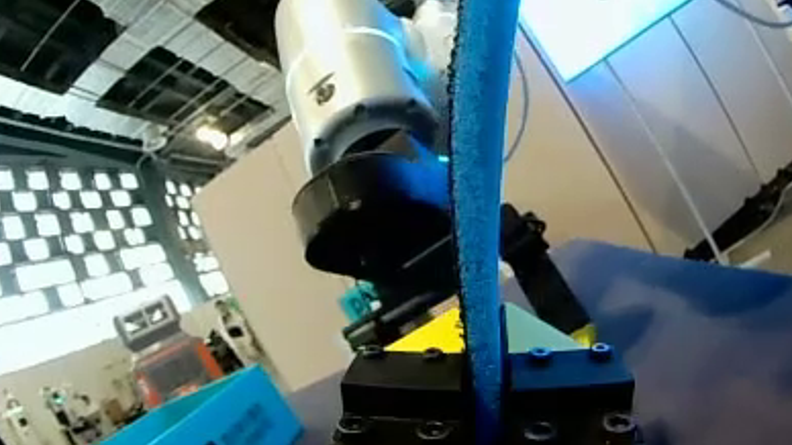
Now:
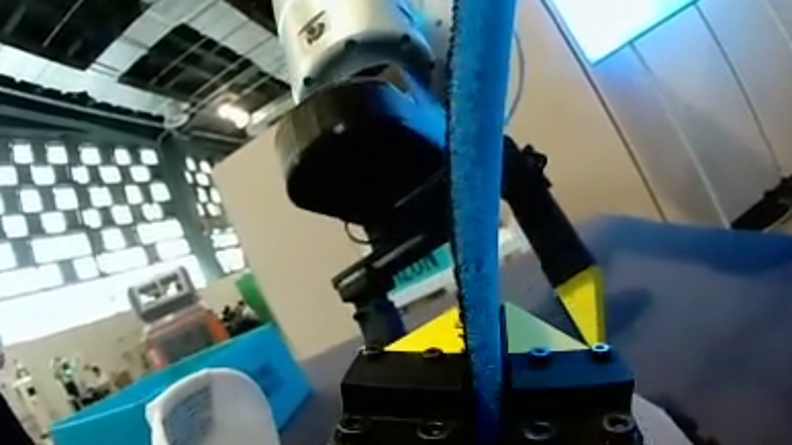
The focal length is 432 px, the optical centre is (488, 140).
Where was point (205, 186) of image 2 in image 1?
[185, 209]
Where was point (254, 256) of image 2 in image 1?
[235, 280]
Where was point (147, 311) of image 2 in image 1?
[134, 340]
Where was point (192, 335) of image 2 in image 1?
[180, 363]
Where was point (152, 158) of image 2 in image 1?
[132, 182]
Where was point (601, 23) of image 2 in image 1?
[574, 41]
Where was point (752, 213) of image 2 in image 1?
[732, 221]
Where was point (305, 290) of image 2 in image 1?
[295, 323]
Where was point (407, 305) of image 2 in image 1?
hidden
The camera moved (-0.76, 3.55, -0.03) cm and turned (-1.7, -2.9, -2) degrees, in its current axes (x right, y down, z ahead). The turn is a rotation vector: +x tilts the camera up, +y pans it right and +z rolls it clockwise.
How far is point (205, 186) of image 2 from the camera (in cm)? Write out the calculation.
Match in image 1: (185, 209)
Lens distortion: too large to triangulate
Depth by eye: about 600.1 cm
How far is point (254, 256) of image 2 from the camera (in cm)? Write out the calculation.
Match in image 1: (235, 280)
Lens distortion: too large to triangulate
Depth by eye: about 239.6 cm
